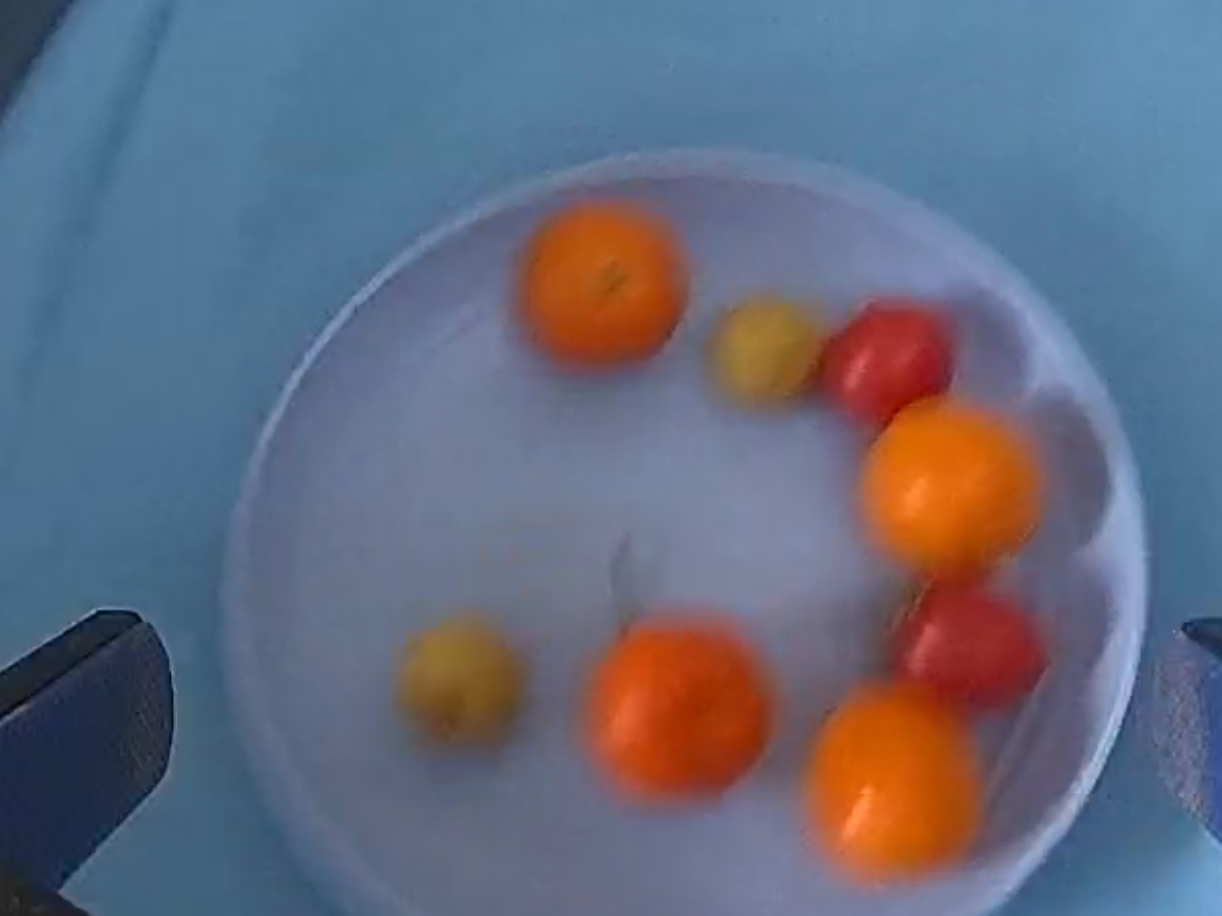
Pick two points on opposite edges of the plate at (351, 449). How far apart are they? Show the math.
True size ≈ 19.3 cm
Edges: (221, 597), (1147, 597)
Size in pixels = 1147 - 221 = 926 px
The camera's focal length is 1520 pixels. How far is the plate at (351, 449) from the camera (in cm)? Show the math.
Depth = focal length * true size / size in pixels = 1520 * 19.3 / 926 = 31.7 cm
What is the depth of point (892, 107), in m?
0.38
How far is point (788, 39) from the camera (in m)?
0.39
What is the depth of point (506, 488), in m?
0.33
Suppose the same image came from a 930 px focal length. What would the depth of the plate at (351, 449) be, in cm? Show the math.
Depth = focal length * true size / size in pixels = 930 * 19.3 / 926 = 19.4 cm
